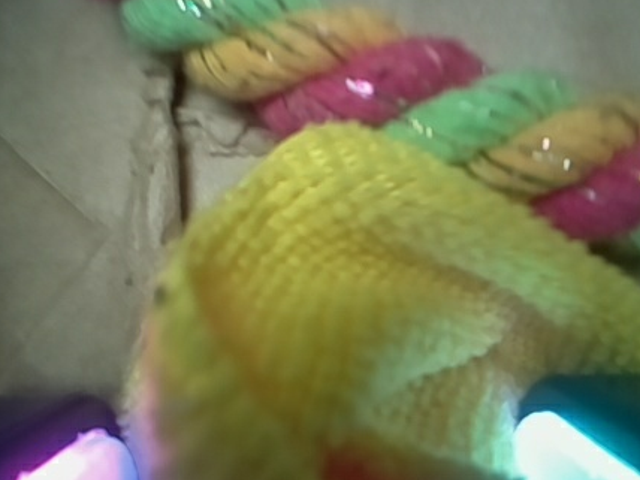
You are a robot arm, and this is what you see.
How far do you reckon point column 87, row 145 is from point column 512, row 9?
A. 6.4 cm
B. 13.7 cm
A. 6.4 cm
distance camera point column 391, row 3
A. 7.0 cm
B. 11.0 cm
A. 7.0 cm
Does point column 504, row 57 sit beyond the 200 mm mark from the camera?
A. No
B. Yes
A. No
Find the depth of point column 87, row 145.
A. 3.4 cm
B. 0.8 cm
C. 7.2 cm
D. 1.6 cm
C. 7.2 cm
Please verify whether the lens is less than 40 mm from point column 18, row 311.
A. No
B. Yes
A. No
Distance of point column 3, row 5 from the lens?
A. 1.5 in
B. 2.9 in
B. 2.9 in
